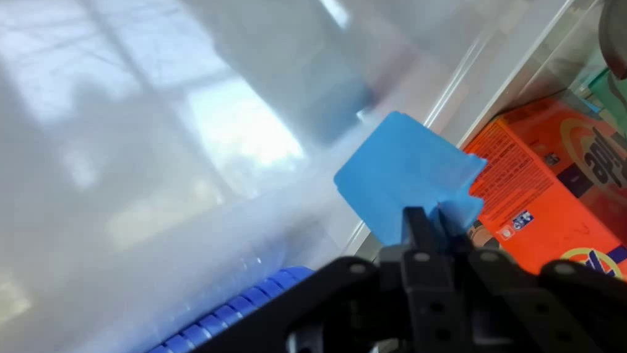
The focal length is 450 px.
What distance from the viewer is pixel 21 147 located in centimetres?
12.4

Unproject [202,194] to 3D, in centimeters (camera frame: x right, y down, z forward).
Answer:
(-4.8, 0.8, 20.3)

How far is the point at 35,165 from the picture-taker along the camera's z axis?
0.431ft

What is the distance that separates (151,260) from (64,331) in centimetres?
5.3

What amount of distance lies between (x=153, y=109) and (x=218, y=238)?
0.394ft

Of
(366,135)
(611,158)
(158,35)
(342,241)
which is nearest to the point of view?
(158,35)

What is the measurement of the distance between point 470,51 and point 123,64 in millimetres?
212

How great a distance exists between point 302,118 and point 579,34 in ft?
1.132

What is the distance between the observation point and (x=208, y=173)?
7.58 inches

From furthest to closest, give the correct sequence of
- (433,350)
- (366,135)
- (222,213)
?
(366,135), (222,213), (433,350)

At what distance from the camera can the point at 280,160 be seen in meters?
0.225

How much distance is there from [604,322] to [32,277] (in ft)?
0.607

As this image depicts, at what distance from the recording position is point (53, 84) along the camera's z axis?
0.115 metres

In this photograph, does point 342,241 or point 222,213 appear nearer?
point 222,213

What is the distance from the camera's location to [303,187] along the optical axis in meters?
0.273

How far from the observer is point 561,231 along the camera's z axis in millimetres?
436

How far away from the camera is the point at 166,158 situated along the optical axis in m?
0.167

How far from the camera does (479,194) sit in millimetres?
490

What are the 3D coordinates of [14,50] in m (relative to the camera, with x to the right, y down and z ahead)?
(-0.064, -0.027, 0.103)

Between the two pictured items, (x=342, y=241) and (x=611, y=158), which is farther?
(x=611, y=158)

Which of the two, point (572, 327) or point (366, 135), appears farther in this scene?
point (366, 135)

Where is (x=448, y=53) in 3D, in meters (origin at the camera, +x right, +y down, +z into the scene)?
(0.076, -0.070, 0.255)

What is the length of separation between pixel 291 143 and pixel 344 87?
0.121ft
